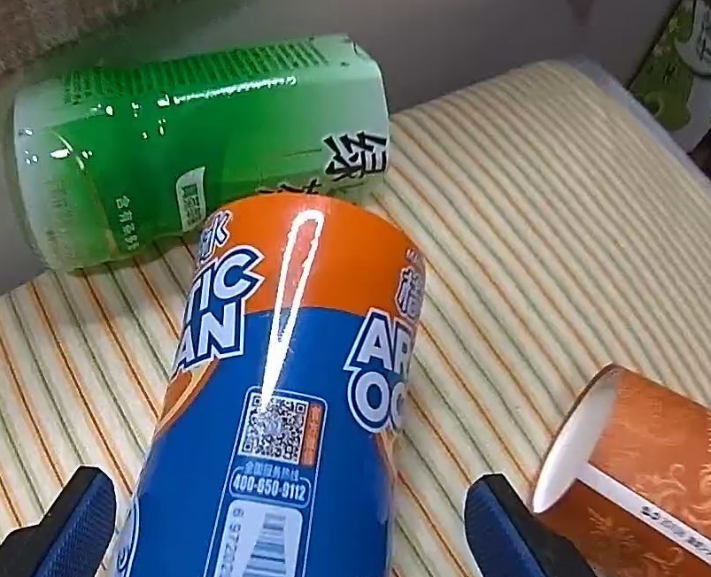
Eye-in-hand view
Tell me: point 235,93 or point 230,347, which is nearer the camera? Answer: point 230,347
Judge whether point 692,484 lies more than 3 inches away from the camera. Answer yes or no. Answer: yes
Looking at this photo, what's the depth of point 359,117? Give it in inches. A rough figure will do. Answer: 6
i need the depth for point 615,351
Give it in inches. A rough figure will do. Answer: 8
